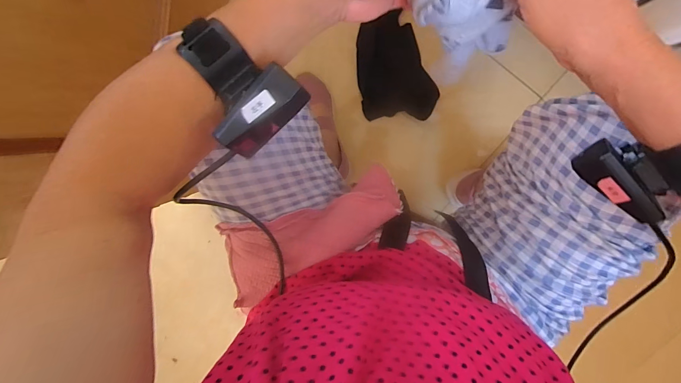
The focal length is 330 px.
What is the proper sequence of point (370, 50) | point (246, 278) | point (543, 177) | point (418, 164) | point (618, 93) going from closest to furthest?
point (618, 93), point (543, 177), point (246, 278), point (370, 50), point (418, 164)

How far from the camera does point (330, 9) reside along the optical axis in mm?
248

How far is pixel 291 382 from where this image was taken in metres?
0.210

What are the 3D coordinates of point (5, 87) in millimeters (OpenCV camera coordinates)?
(-350, -109, 342)

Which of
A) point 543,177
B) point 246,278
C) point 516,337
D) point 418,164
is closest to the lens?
point 516,337

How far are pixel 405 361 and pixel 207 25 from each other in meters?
0.281

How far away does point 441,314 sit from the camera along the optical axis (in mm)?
281

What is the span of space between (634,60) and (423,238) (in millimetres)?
237

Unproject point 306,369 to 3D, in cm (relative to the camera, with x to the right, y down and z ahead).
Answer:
(-2.3, 11.9, 21.8)

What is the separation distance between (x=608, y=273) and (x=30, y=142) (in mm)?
663

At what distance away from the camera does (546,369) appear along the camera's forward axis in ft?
0.803

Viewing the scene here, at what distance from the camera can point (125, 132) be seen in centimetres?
21.9

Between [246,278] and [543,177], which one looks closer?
[543,177]

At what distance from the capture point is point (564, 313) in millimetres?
381

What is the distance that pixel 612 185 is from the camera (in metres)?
0.255

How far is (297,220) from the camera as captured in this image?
37.9cm

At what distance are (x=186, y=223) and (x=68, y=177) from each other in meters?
0.696

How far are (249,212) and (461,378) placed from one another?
243mm

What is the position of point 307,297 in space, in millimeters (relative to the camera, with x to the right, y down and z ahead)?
(-29, 93, 285)

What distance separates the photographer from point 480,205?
1.414ft

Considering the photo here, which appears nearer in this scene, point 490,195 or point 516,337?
point 516,337

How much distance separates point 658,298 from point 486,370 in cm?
85.2

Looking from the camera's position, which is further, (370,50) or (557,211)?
(370,50)
